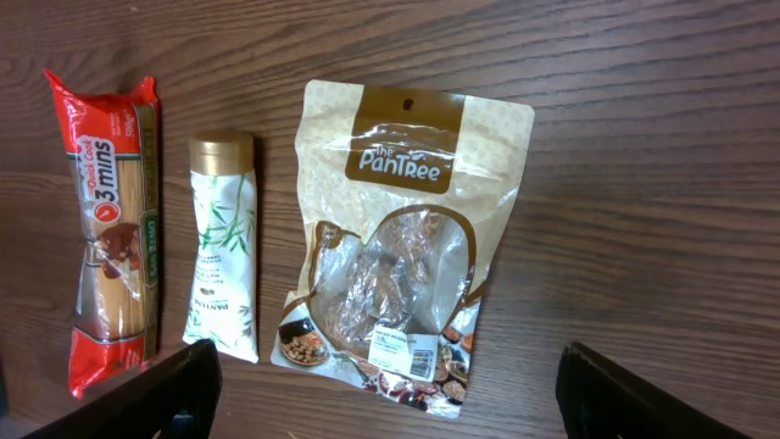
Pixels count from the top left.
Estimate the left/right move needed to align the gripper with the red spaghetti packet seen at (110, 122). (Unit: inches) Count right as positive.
-9

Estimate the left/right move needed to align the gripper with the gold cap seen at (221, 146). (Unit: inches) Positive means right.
-5

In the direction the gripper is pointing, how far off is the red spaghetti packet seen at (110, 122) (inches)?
10

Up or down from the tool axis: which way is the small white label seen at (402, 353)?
down

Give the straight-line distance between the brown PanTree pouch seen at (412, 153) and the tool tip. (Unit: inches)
7

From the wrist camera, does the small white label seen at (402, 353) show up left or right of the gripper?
right

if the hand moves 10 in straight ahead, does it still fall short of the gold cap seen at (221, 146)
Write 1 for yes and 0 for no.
0

